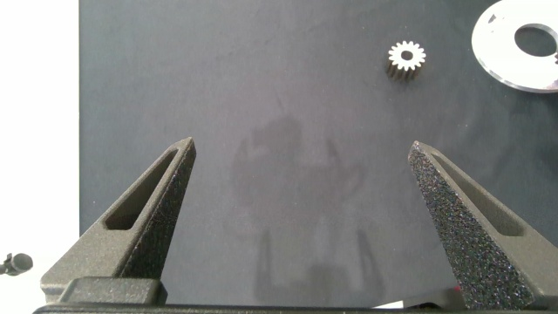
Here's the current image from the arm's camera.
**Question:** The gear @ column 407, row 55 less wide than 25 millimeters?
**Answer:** no

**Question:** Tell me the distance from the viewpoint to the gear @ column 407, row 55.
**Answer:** approximately 0.344 meters

